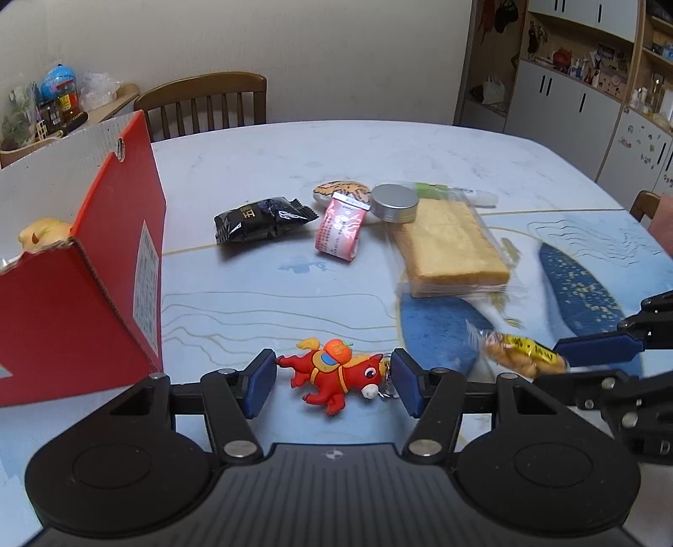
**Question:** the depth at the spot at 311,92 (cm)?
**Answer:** I'd say 101.7 centimetres.

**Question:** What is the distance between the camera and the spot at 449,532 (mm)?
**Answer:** Its depth is about 36 millimetres.

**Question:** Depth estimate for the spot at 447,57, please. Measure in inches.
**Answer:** It's roughly 39.8 inches from the lens.

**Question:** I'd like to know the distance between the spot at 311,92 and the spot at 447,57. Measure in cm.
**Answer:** I get 60.5 centimetres.

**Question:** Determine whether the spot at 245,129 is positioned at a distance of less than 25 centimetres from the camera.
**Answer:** Nope.

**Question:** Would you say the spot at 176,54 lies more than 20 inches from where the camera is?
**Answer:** Yep.

